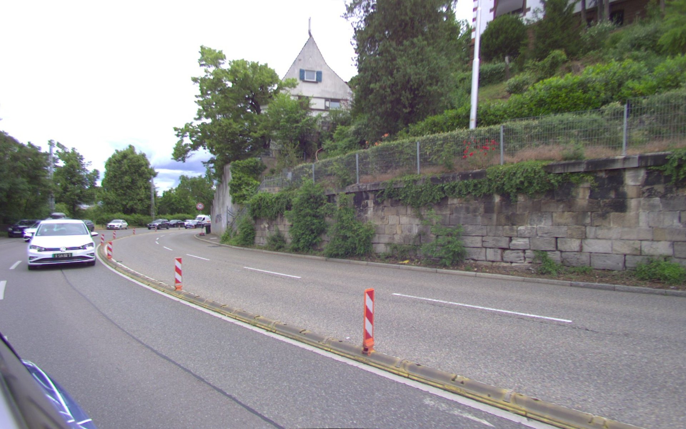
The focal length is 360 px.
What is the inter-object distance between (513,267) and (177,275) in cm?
930

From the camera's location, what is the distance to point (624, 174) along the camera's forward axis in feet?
24.9

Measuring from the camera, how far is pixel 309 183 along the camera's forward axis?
14.3 meters

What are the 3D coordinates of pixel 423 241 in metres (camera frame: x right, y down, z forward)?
(2.62, 0.85, 10.82)

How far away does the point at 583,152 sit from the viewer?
8.13m

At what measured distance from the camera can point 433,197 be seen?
1055 centimetres

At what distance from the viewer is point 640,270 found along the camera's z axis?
7402 millimetres

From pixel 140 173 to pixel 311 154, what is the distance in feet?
163

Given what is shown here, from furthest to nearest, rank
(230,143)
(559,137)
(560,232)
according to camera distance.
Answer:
(230,143)
(559,137)
(560,232)

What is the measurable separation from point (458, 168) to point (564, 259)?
11.8ft

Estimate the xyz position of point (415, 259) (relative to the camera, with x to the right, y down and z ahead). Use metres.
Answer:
(2.39, 1.37, 10.96)

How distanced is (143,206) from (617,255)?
230ft

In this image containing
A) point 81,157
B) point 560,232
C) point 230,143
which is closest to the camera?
point 560,232

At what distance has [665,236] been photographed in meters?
7.15

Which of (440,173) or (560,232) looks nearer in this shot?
(560,232)

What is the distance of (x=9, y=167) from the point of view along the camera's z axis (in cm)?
3089

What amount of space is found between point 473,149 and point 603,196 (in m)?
3.31

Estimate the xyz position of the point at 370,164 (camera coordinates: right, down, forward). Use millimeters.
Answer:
(1226, -1768, 13194)

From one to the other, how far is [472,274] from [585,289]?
96.9 inches

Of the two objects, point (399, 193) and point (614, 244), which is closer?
point (614, 244)

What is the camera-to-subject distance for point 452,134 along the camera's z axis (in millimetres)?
10821

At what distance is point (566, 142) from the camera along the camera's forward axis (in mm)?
9019

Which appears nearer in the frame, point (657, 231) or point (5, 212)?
point (657, 231)
